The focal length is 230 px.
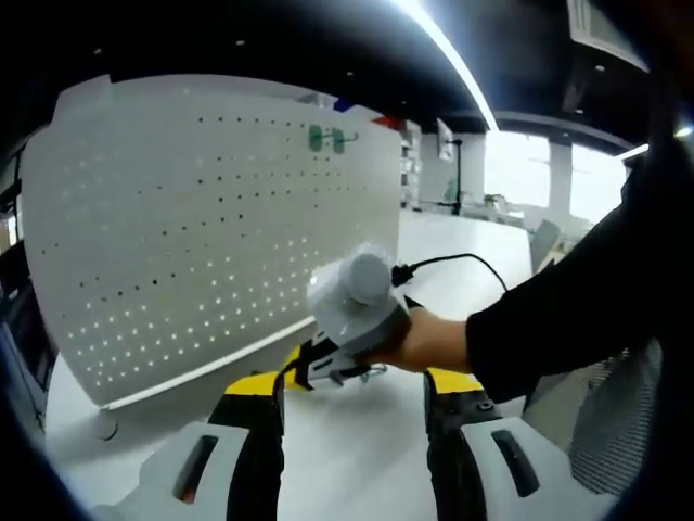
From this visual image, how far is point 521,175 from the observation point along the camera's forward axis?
3.748m

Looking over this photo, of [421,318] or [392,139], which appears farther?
[392,139]

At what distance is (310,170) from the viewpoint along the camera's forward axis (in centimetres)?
33.2

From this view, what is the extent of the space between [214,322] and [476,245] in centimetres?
101.1

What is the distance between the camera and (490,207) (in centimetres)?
291.5

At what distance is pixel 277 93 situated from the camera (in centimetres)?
236.7

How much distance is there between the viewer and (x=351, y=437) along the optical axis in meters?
0.196

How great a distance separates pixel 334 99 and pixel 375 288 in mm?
3893

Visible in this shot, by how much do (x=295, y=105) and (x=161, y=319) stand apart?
34.4 centimetres

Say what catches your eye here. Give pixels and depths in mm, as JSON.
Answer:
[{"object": "pegboard", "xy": [195, 228], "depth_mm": 226}]

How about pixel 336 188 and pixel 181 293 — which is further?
pixel 336 188

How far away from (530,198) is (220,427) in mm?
5595

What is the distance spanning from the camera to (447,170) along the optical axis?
4279mm

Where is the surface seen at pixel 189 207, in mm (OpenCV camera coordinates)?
(-186, -66, 214)

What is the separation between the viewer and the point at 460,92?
9.459ft

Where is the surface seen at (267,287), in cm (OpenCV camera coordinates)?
(-12.3, 3.2, 32.6)

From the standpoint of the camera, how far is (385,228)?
1.716ft
